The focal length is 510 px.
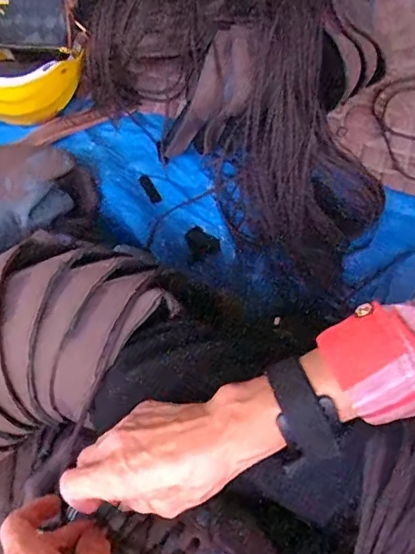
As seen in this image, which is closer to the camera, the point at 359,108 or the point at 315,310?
the point at 315,310

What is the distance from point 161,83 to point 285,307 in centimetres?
43.3

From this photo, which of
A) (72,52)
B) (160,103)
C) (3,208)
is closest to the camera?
(3,208)

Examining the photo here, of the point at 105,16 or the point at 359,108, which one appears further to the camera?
the point at 359,108

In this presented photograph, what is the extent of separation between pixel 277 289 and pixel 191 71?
39.4cm

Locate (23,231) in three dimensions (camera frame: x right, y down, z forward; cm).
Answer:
(-25.1, -6.3, 69.6)

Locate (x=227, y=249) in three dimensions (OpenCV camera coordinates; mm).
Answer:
(33, -46, 830)

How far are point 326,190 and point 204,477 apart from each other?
0.59 m

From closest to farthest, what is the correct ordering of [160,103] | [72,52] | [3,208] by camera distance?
[3,208], [72,52], [160,103]

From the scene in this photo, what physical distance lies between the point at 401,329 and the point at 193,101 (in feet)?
2.04

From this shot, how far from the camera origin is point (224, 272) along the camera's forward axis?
0.83 meters

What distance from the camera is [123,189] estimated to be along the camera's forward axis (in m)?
0.84

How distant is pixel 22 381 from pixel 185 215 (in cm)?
47.0

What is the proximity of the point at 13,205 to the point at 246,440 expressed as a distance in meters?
0.52

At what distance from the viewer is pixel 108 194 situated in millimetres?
817

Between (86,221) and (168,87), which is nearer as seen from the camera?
(86,221)

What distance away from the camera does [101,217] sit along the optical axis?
80.7cm

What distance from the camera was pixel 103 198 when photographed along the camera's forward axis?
813 mm

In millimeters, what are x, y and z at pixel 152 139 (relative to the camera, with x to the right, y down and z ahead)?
(-98, -244, 896)

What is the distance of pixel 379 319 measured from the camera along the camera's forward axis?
0.31 metres

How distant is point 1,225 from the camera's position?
690 mm

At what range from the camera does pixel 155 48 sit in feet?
2.73

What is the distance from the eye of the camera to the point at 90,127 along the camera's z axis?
0.89 metres
